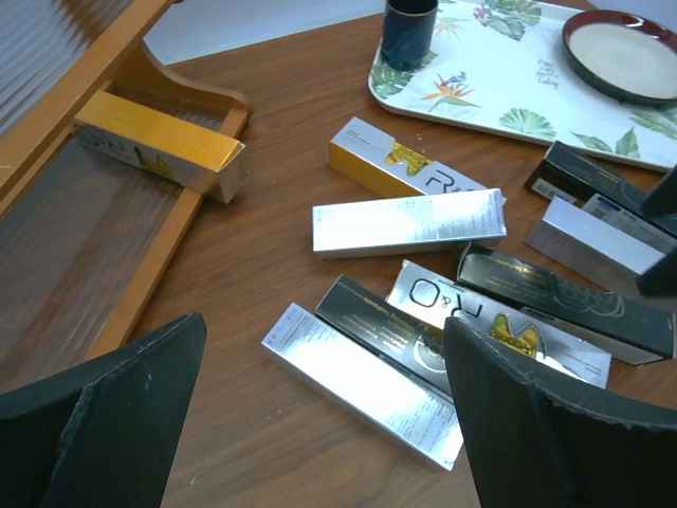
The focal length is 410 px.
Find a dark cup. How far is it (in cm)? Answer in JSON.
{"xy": [409, 18], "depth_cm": 48.8}
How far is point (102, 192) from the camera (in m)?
0.41
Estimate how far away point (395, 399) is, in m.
0.31
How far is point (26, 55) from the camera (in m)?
0.30
